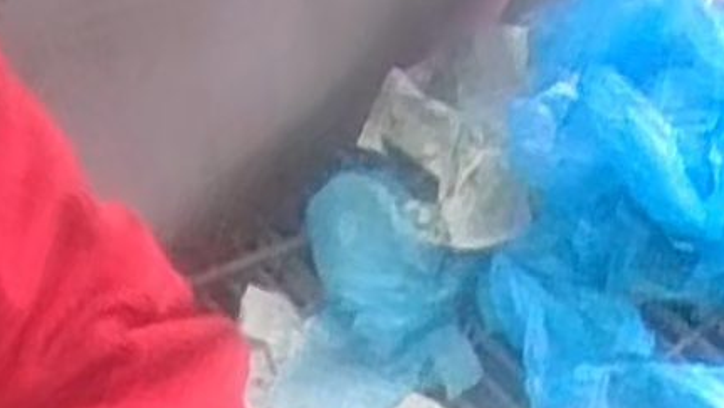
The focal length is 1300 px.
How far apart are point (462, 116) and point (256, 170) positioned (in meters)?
0.295

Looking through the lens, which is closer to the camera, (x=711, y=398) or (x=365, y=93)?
(x=711, y=398)

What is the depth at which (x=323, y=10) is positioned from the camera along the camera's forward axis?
1600 millimetres

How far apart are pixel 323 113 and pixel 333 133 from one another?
0.032 m

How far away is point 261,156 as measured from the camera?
173.5 cm

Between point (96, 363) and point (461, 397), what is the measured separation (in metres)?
1.247

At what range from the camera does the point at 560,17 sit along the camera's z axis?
5.437 feet

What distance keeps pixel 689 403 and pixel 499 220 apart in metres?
0.316

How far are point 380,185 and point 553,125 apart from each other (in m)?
0.238

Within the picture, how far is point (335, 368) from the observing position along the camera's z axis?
5.195 ft

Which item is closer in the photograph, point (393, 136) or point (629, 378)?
point (629, 378)

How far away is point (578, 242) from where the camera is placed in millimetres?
1576

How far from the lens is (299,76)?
1671 millimetres

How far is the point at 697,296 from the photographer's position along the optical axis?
1605 mm

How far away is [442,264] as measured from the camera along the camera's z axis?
156.9cm

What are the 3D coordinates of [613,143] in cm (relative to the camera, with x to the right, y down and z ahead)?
(29.8, -7.2, 152.9)

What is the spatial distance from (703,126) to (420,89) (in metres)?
0.365

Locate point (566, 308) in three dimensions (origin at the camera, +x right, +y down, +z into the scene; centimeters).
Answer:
(24.6, 12.5, 155.6)

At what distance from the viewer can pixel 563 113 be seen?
1.538 meters

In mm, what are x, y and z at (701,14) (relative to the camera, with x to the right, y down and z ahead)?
(420, -235, 1594)
